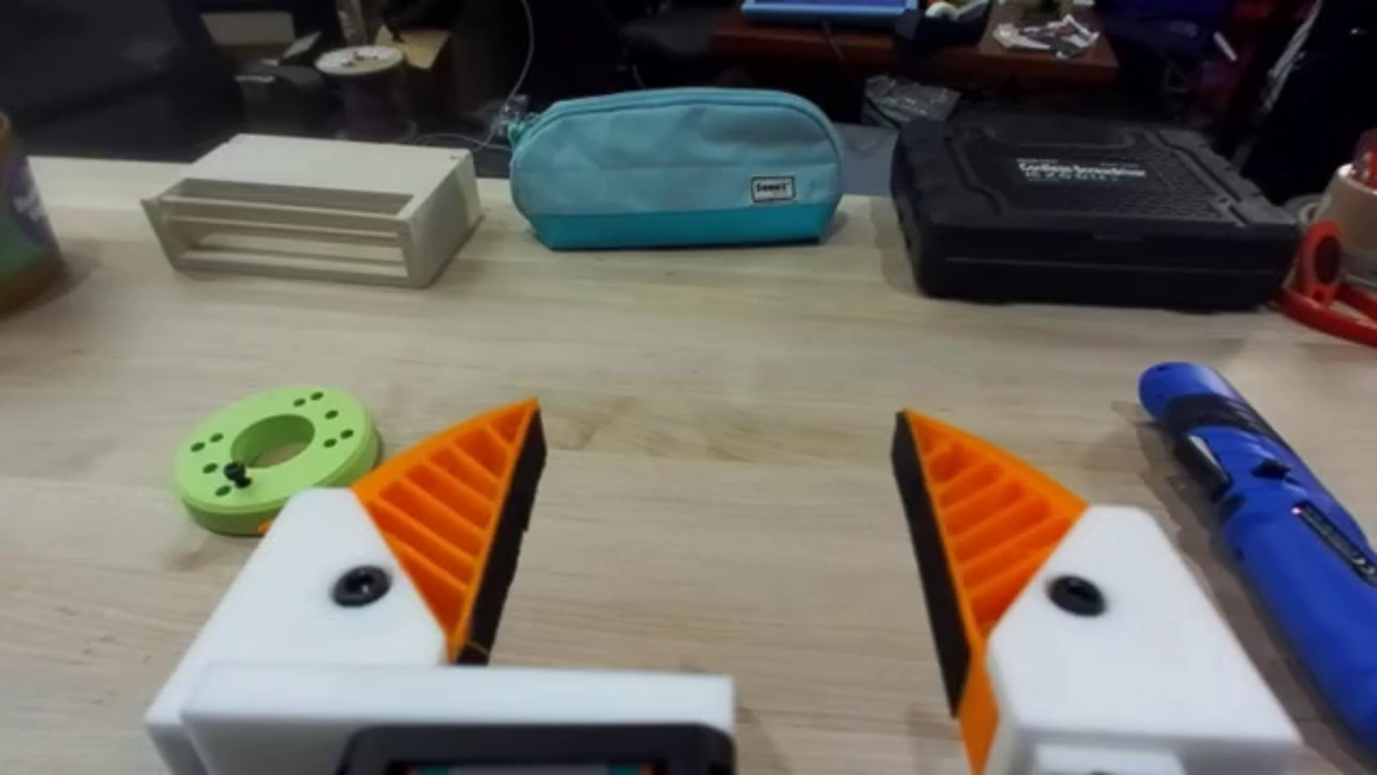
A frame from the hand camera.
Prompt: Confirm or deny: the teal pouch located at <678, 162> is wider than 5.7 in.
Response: no

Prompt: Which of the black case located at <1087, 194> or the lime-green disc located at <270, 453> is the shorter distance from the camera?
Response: I'd say the lime-green disc.

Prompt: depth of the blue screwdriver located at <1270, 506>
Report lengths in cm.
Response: The depth is 33.1 cm.

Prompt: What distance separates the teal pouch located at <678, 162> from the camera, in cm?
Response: It's 54.7 cm away.

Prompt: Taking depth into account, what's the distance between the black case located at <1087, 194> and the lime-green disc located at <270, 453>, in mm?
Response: Best guess: 503 mm.

